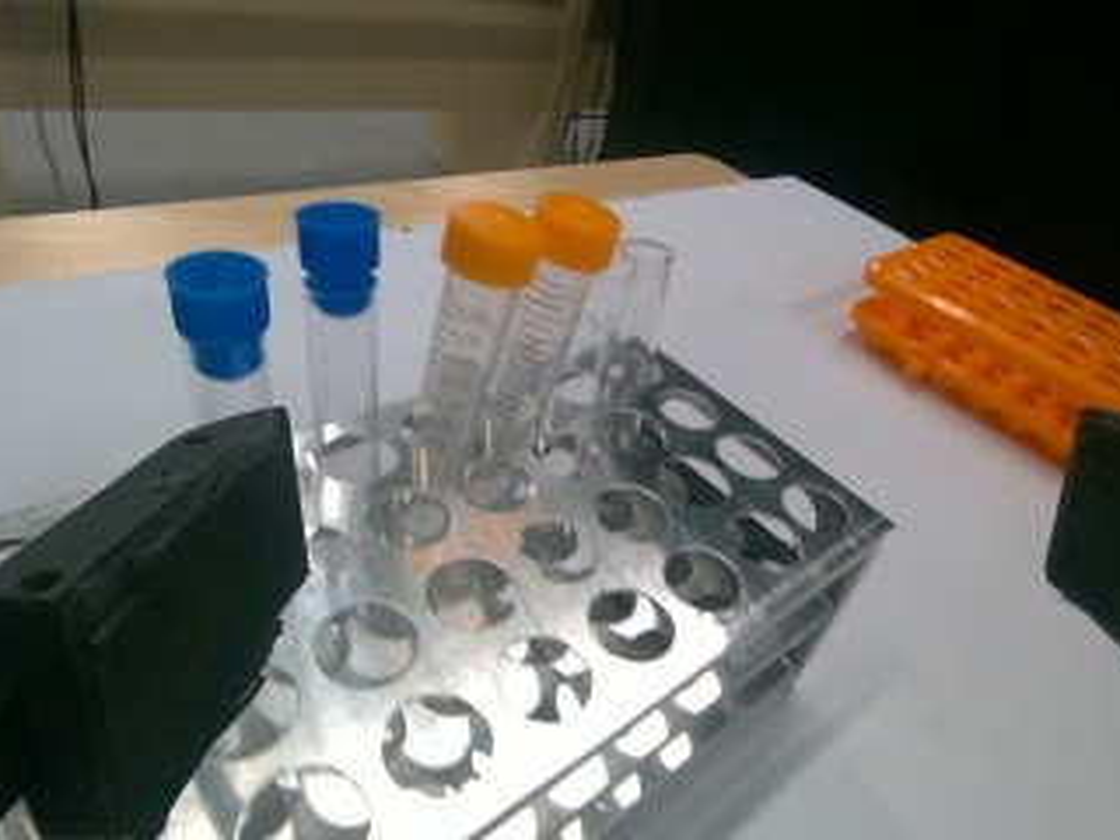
Give me the depth of the orange rack. Answer in centimetres. -> 38.3
Let me check the distance from the orange rack at column 1009, row 341 to the blue cap at column 215, row 278. Answer in centimetres. -> 37.7
What's your best estimate of how long the blue cap at column 215, row 278 is in centimetres? -> 2.2
What's the distance to the blue cap at column 215, row 278 from the camera position in centimetres? -> 12.6
